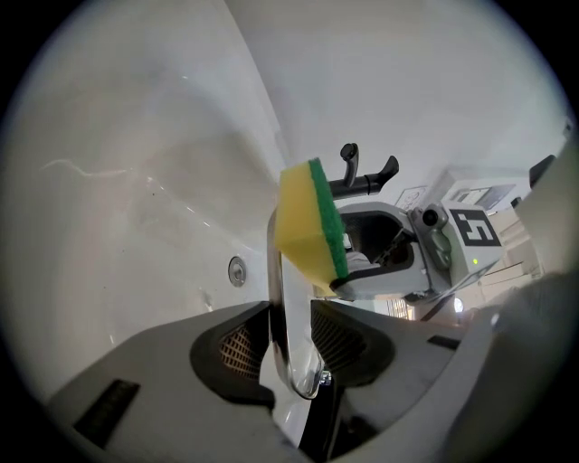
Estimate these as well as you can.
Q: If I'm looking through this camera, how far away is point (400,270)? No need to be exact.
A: The depth is 11 cm.
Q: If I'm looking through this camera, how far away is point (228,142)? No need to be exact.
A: The depth is 11 cm.
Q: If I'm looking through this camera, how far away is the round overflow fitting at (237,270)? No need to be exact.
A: The depth is 21 cm.
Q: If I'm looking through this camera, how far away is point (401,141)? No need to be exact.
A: The depth is 24 cm.
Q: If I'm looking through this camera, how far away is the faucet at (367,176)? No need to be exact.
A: The depth is 21 cm.
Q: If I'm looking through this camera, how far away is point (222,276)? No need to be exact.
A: The depth is 17 cm.
